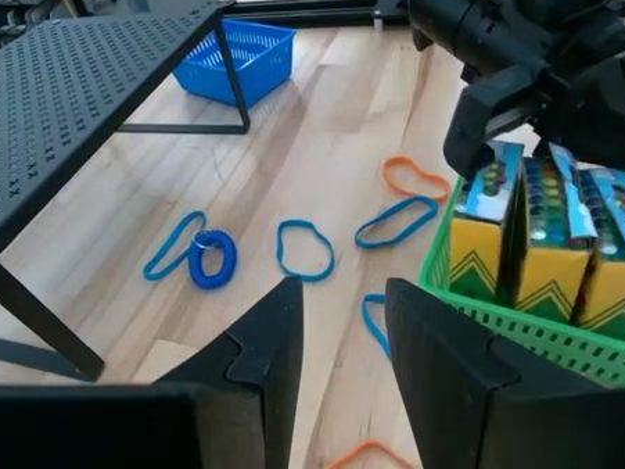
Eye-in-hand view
* **fingertip plane to the small green-and-yellow crayon box at <556, 233>:** 8.5 centimeters
* **L/R offset from the jaws to the small green-and-yellow crayon box at <556, 233>:** right 9.9 centimeters
* **left or right from the jaws to the yellow crayon box at <624, 283>:** right
* **the yellow crayon box at <624, 283> forward offset from fingertips along the gripper's pointing direction:** 6.6 centimeters
